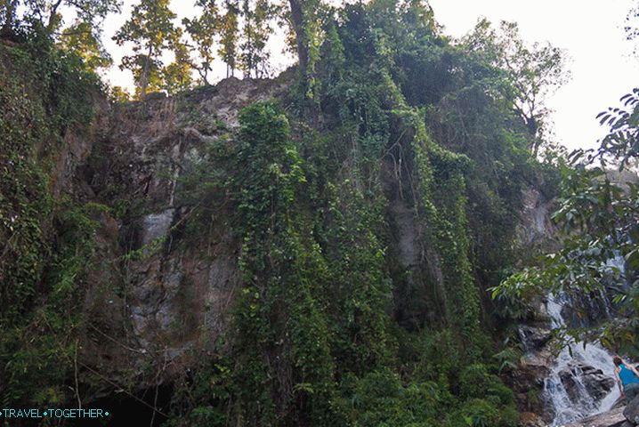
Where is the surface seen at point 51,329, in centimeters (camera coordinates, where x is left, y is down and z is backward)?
(420, 182, -676)

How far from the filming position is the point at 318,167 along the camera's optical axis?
10234mm

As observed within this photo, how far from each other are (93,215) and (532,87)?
16.7 metres

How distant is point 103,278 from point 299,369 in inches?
160

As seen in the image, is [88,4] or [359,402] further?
[88,4]

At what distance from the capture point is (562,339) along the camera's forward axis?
4520 mm

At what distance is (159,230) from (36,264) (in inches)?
107

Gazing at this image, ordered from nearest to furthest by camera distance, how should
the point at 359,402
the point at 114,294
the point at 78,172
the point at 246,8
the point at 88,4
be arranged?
the point at 359,402 < the point at 114,294 < the point at 78,172 < the point at 88,4 < the point at 246,8

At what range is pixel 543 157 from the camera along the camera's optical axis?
48.6ft

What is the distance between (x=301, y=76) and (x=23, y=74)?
656cm

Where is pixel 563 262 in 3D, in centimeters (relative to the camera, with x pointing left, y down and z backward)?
(-248, 50, -438)

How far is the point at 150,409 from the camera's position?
7906 mm

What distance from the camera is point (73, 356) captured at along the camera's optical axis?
6734 millimetres

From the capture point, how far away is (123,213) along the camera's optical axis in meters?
9.80

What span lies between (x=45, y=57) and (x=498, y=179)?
12.0 meters

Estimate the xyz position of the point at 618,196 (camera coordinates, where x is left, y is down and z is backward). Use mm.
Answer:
(-2855, -166, -4129)

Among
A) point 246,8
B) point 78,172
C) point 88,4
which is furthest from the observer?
point 246,8

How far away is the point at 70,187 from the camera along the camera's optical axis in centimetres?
930

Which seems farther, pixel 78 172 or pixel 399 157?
pixel 399 157

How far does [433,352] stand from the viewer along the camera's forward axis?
8430mm

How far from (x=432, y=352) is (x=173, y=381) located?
4867mm

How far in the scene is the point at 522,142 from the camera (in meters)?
13.9

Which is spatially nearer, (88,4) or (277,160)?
(277,160)
